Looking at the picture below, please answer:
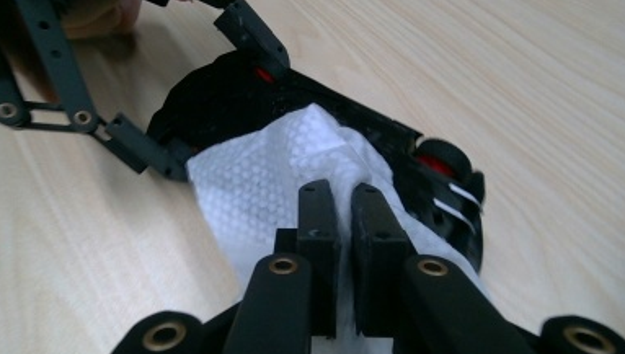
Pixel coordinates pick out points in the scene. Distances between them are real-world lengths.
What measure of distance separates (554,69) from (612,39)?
0.179ft

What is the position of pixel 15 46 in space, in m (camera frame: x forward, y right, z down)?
(0.125, -0.108, -0.048)

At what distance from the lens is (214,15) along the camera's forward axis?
9.19 inches

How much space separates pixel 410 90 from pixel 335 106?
3.12 inches

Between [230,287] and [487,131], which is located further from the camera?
[487,131]

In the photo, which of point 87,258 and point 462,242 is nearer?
point 462,242

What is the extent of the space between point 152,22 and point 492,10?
0.228 metres

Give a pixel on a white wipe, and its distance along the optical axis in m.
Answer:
[266, 183], 0.114 m

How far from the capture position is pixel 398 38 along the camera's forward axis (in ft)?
0.748

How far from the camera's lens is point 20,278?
0.142 m

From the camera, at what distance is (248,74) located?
16.5 centimetres

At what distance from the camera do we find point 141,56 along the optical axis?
211mm

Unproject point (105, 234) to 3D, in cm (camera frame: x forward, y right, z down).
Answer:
(15.3, -9.2, 2.5)

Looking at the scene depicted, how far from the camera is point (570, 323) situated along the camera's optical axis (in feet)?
0.187

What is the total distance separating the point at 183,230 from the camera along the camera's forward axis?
156mm

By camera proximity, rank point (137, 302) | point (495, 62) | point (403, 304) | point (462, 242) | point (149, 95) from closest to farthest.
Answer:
point (403, 304) < point (462, 242) < point (137, 302) < point (149, 95) < point (495, 62)

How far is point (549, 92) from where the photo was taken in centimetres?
20.8

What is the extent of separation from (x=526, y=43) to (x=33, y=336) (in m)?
0.300
